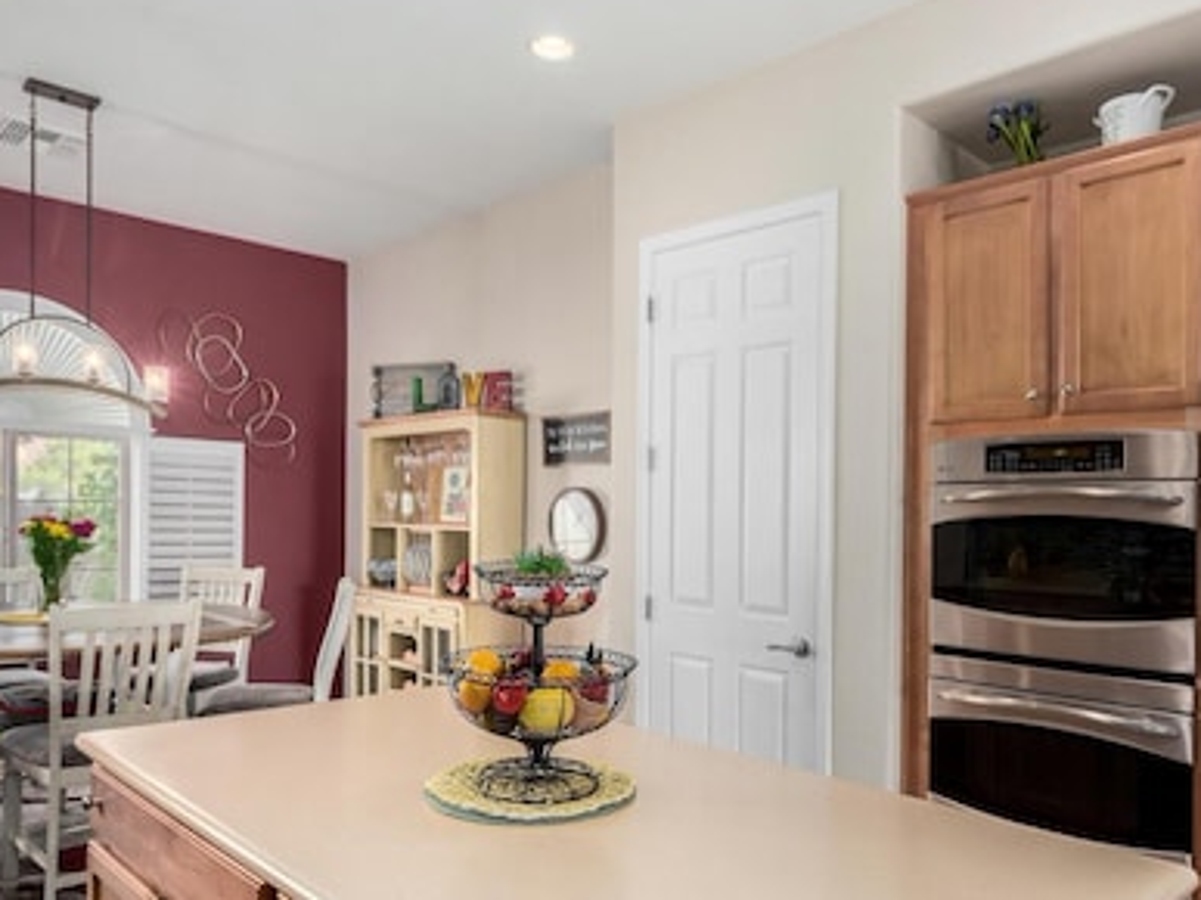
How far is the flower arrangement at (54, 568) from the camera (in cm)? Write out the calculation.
Endpoints: (46, 513), (46, 611)
Physical size ≈ 37.6 cm
Size in the image = 611 - 513 = 98 px
Focal length ≈ 950 px
Depth = focal length · physical size / size in the image = 950 · 37.6 / 98 = 364.5 cm
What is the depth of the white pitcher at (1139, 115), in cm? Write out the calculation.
Endpoints: (1093, 120), (1175, 95)
Physical size ≈ 22.6 cm
Size in the image = √((1175 - 1093)² + (120 - 95)²) = 86 px
Depth = focal length · physical size / size in the image = 950 · 22.6 / 86 = 249.7 cm
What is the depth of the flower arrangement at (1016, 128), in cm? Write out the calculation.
Endpoints: (1018, 100), (1018, 165)
Physical size ≈ 19.4 cm
Size in the image = 165 - 100 = 65 px
Depth = focal length · physical size / size in the image = 950 · 19.4 / 65 = 283.5 cm
